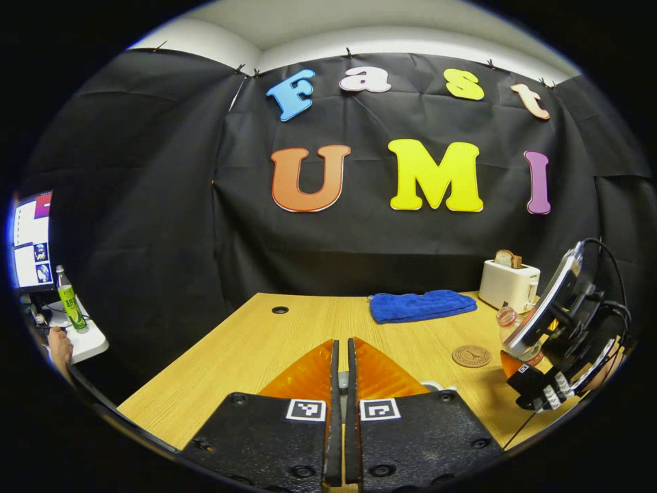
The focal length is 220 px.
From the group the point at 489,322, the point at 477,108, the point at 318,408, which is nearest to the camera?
the point at 318,408

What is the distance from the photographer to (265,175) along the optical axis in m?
0.788

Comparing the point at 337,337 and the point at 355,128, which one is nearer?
the point at 337,337

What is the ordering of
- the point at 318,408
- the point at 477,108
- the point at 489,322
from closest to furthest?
the point at 318,408 < the point at 489,322 < the point at 477,108

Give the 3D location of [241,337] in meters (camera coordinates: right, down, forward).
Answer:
(-0.214, 0.246, 0.455)

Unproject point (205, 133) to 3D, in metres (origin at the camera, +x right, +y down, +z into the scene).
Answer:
(-0.535, -0.544, 0.711)

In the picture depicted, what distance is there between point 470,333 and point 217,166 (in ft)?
3.627

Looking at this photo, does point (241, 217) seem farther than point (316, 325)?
Yes

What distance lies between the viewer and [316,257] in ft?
2.455

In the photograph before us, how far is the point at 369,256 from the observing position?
0.708 metres

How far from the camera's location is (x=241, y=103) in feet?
2.636

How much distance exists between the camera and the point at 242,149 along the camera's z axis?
79.6 cm

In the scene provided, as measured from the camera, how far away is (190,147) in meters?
0.660

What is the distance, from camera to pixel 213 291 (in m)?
0.790

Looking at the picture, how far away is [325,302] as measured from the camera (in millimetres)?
693

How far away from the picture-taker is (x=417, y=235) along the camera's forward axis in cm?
67.2

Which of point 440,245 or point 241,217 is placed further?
point 241,217

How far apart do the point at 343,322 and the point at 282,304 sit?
0.754 ft

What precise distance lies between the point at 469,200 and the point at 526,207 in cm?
26.3

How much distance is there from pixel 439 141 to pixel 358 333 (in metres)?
0.763

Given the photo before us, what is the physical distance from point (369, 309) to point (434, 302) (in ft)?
0.664

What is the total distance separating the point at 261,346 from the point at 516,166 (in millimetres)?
1060

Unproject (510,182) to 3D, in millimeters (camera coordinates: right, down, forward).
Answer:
(662, -277, 568)
